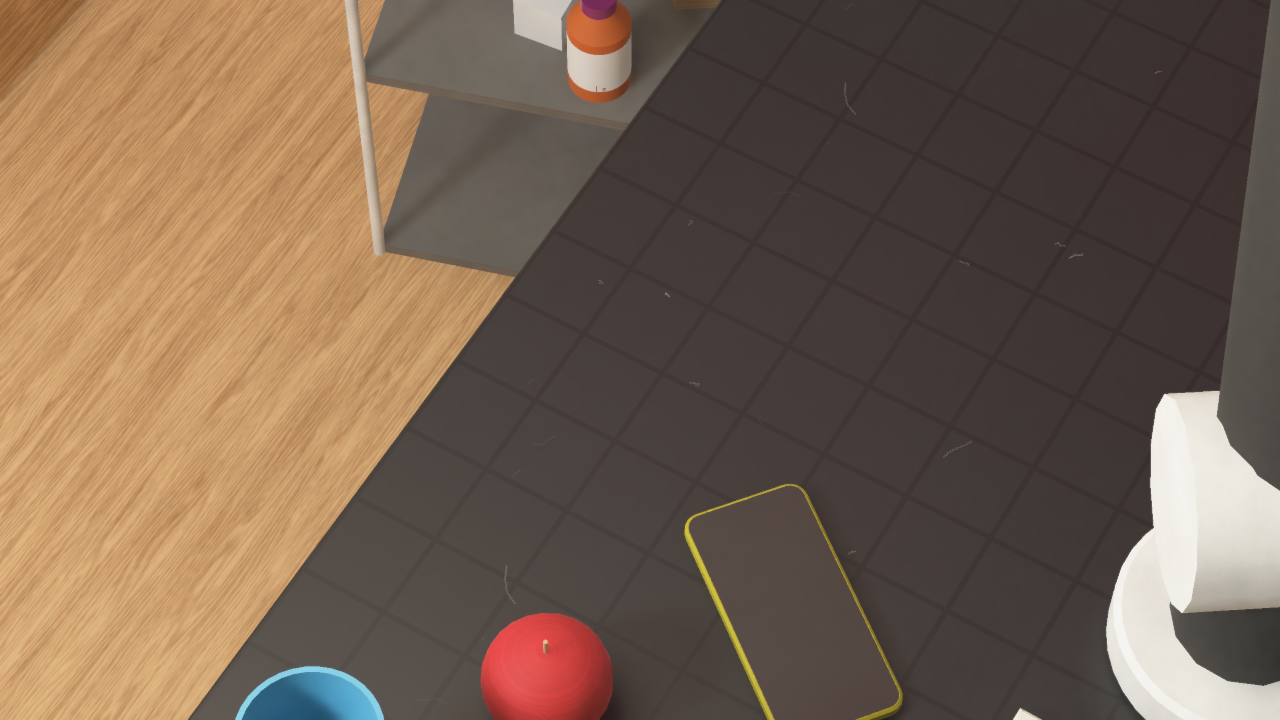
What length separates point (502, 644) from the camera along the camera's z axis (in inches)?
64.63

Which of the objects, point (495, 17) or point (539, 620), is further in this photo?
point (495, 17)

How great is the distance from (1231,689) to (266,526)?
129.8cm

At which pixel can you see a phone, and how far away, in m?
(791, 609), 1.707 m

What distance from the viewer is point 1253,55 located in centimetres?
192.0

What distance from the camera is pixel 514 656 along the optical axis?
163.2cm

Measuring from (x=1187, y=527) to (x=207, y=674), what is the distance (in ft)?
4.403

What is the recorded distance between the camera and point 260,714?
159.1 centimetres

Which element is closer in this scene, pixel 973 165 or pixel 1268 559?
pixel 1268 559

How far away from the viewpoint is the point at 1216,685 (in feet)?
5.426

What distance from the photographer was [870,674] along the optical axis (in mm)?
1686

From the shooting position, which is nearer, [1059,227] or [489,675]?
[489,675]

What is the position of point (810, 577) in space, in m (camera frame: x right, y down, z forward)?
(0.092, 0.117, 1.717)

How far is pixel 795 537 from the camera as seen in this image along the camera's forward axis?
5.678ft

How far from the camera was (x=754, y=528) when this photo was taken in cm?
173.3

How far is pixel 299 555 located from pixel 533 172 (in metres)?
0.448

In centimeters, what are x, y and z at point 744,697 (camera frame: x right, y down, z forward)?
(5.5, 17.9, 168.8)

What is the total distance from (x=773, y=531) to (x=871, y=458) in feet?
0.250
